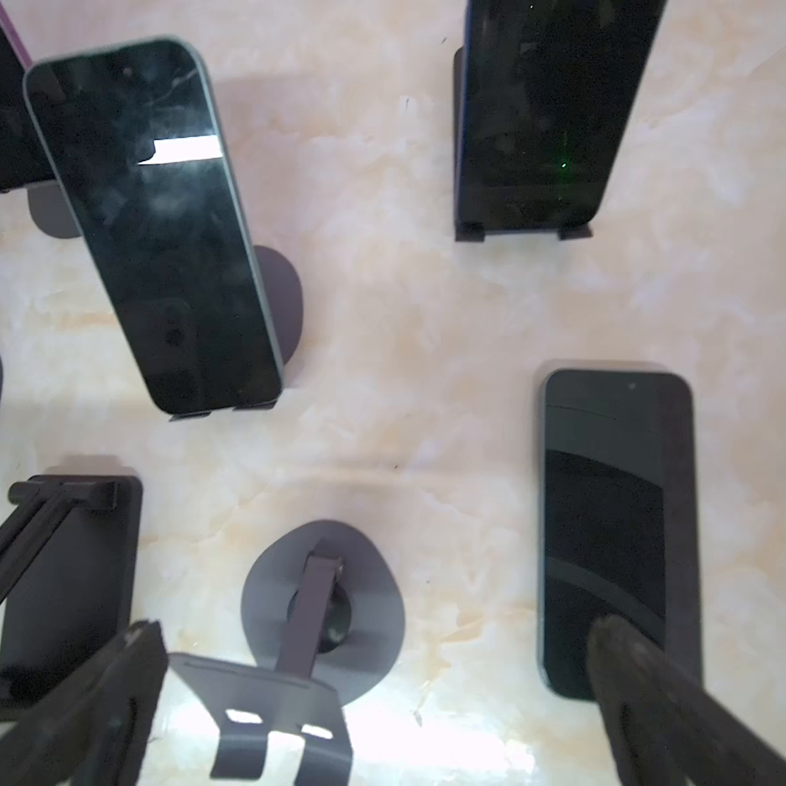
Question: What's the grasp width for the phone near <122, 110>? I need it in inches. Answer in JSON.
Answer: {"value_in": 2.8}

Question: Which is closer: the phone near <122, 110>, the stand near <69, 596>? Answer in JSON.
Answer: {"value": "phone"}

